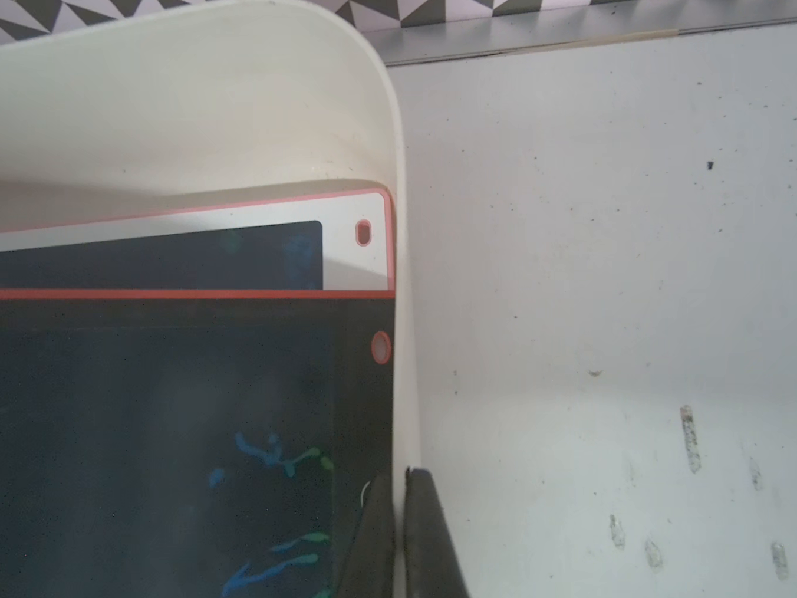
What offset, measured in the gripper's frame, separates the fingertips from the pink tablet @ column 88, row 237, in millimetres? 118 mm to the left, 24 mm up and 91 mm forward to get there.
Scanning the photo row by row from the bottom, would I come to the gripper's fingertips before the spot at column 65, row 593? No.
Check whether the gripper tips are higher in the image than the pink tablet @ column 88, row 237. No.
